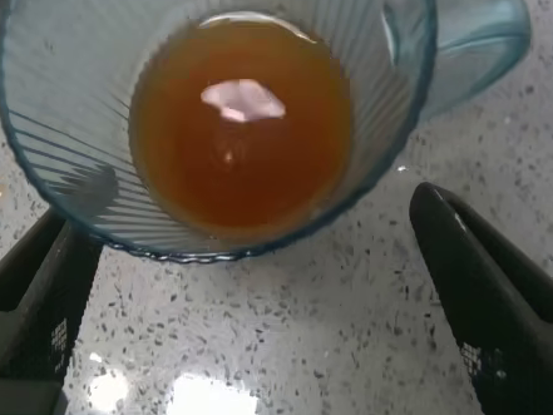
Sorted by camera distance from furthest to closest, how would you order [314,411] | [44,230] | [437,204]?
1. [314,411]
2. [437,204]
3. [44,230]

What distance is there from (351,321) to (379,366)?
20 millimetres

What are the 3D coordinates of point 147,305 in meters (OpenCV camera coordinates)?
(-0.057, 0.043, 0.175)

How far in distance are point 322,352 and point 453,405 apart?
5.3 centimetres

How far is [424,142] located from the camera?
0.181 metres

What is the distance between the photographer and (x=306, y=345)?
171 millimetres

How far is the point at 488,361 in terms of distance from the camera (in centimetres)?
9.1

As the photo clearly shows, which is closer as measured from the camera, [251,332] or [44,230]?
[44,230]

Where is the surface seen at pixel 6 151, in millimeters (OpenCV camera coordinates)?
(-133, -28, 186)

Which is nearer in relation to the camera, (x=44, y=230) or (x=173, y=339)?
(x=44, y=230)

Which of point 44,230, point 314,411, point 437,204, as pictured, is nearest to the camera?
point 44,230

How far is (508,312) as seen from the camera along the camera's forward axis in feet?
0.278

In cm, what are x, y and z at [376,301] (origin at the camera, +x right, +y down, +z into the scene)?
(4.0, 3.9, 17.3)

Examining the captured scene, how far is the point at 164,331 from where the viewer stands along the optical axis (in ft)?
0.568

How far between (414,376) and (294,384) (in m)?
0.048

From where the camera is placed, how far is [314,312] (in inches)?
6.80

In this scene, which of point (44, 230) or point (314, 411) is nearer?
point (44, 230)

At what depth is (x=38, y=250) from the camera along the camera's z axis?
0.085 m

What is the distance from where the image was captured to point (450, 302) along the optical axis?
10.5cm

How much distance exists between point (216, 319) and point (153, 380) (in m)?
0.038

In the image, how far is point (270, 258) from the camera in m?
0.176

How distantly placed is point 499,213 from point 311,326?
3.50 inches

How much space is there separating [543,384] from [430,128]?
0.125 m
